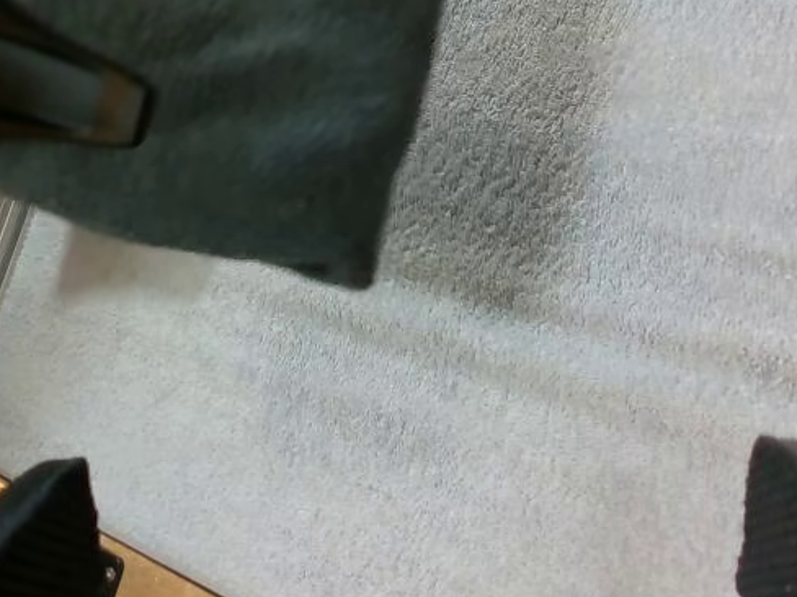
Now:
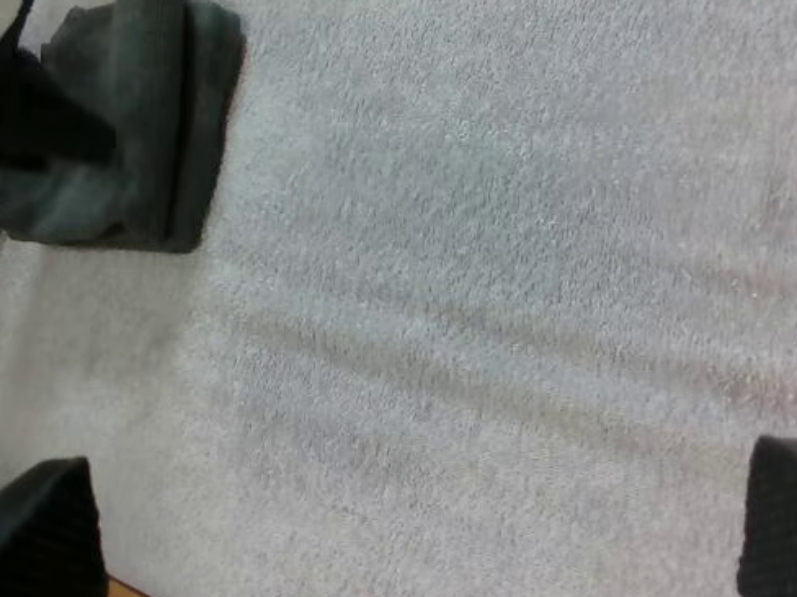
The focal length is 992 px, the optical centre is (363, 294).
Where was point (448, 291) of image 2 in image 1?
[475, 270]
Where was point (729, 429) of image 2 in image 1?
[760, 412]
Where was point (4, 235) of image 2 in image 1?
[31, 212]
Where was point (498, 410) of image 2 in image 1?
[525, 390]
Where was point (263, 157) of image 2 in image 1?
hidden
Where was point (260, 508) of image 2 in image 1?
[285, 484]
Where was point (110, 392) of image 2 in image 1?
[136, 367]
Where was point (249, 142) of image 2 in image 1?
hidden
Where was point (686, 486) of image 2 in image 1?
[715, 469]
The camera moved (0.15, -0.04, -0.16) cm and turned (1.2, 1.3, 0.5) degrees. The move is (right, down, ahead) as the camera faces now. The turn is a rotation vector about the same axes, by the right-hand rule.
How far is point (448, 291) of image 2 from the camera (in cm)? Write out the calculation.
In image 1: (475, 270)
Lens distortion: small
Corrected for the turn = (475, 270) rotated by (-1.2, -1.3, -0.5) degrees = (452, 290)
Parallax in x = 452 - 448 = 4 px, too small to triangulate
Depth by eye ≈ 45.5 cm
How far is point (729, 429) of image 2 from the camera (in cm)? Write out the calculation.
In image 1: (760, 412)
Lens distortion: small
Corrected for the turn = (760, 412) rotated by (-1.2, -1.3, -0.5) degrees = (736, 429)
Parallax in x = 736 - 729 = 7 px, too small to triangulate
Depth by eye ≈ 36.3 cm
